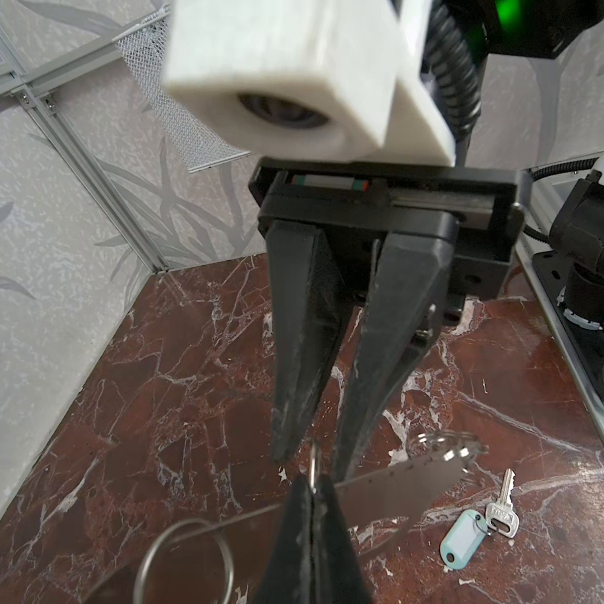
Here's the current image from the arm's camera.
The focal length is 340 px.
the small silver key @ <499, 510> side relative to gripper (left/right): right
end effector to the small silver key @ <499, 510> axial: 124 millimetres
